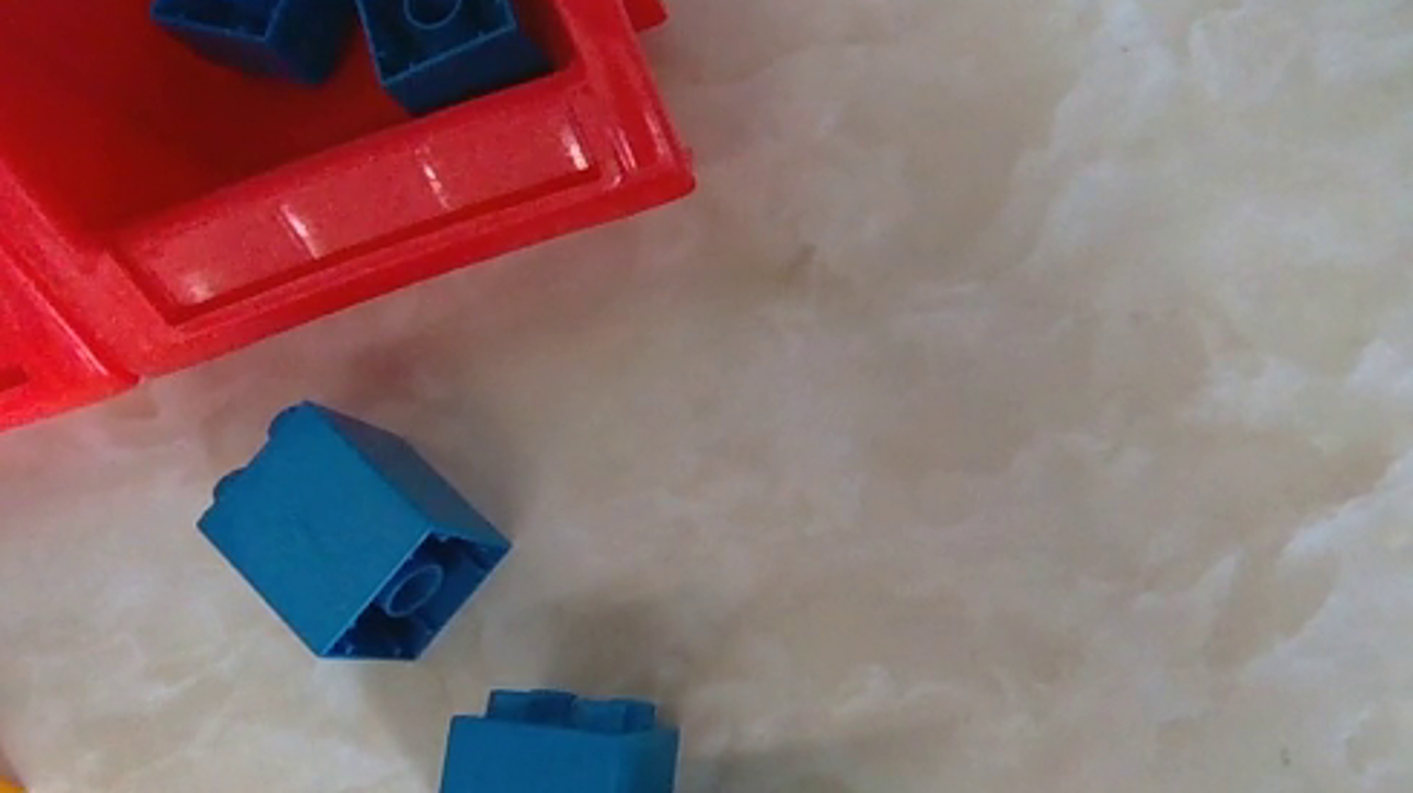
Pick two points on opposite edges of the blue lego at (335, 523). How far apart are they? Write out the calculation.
True size: about 4.9 cm
Opposite edges: (260, 451), (443, 627)
Size in pixels = sqrt((443 - 260)^2 + (627 - 451)^2) = 254 px
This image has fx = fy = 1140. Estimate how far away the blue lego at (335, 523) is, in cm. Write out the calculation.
Distance = focal length * true size / size in pixels = 1140 * 4.9 / 254 = 22.0 cm
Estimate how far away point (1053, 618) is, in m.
0.215
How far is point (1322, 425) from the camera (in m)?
0.214
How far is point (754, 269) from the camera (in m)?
0.239
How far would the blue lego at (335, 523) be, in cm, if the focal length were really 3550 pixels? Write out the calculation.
Distance = focal length * true size / size in pixels = 3550 * 4.9 / 254 = 68.5 cm
